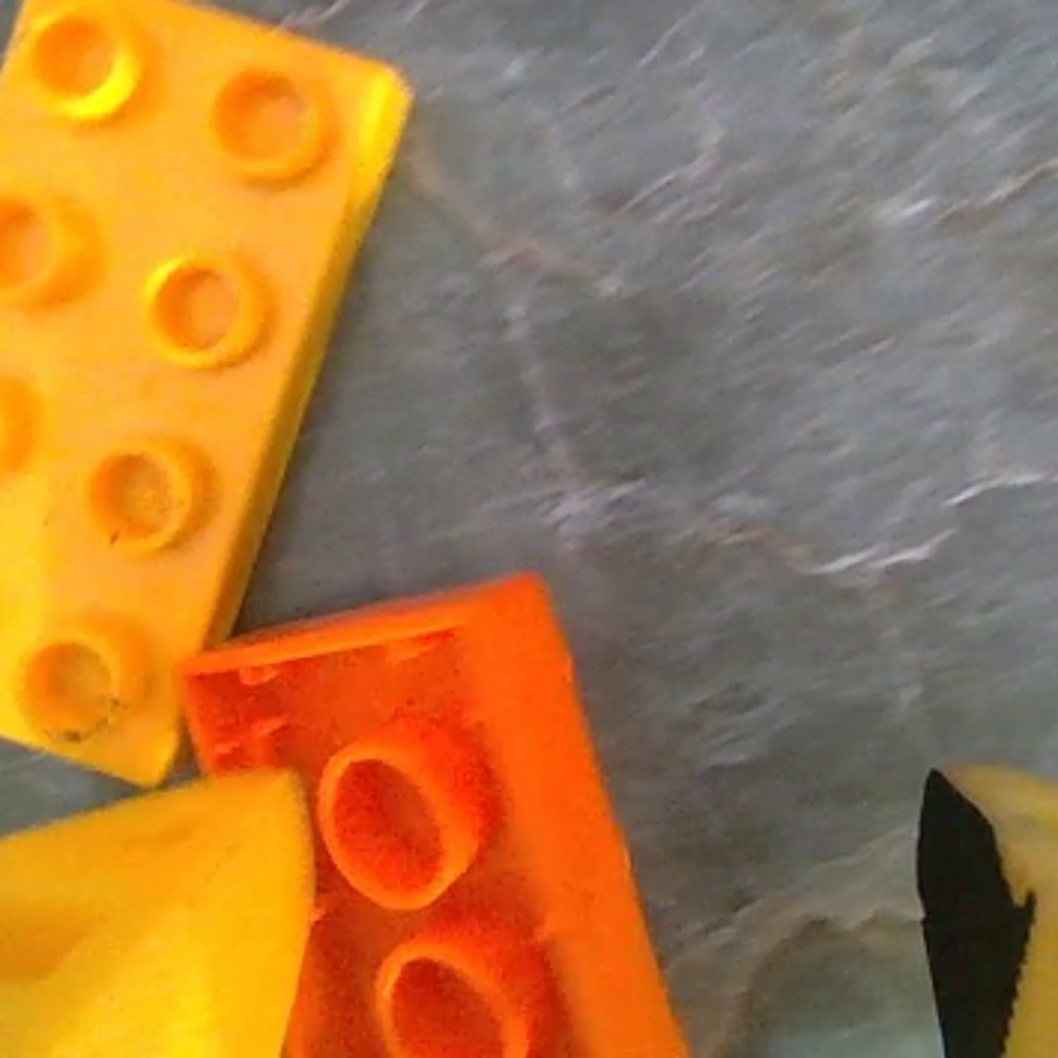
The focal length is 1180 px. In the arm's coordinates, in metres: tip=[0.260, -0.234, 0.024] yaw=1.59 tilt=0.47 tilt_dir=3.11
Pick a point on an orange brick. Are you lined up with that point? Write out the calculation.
Orange brick: at (482, 963)
Spot straight below the gripper: (598, 832)
Error right in the image ≈ -0.009 m
Error up in the image ≈ -0.008 m
Image right, in the arm's axes = (cos(yaw), sin(yaw)) = (cos(1.59), sin(1.59)) = (-0.019, 1.000)
Image up, in the arm's axes = (-sin(yaw), cos(yaw)) = (-1.000, -0.019)
Move = error right * image right + error up * image up = -0.009 * (-0.019, 1.000) + (-0.008) * (-1.000, -0.019) = (0.008, -0.009) m
Target = tip + move = (0.260, -0.234) + (0.008, -0.009) = (0.268, -0.243) m
Length of the move = sqrt(0.008^2 + (-0.009)^2) = 0.012 m
Lined up (within 0.02 m)? 0.012 < 0.02, so yes
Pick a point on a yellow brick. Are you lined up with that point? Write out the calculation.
Yellow brick: at (183, 162)
Spot straight below the gripper: (598, 832)
Error right in the image ≈ -0.033 m
Error up in the image ≈ 0.055 m
Image right, in the arm's axes = (cos(yaw), sin(yaw)) = (cos(1.59), sin(1.59)) = (-0.019, 1.000)
Image up, in the arm's axes = (-sin(yaw), cos(yaw)) = (-1.000, -0.019)
Move = error right * image right + error up * image up = -0.033 * (-0.019, 1.000) + 0.055 * (-1.000, -0.019) = (-0.054, -0.034) m
Target = tip + move = (0.260, -0.234) + (-0.054, -0.034) = (0.206, -0.268) m
Length of the move = sqrt((-0.054)^2 + (-0.034)^2) = 0.064 m
Lined up (within 0.02 m)? 0.064 >= 0.02, so no
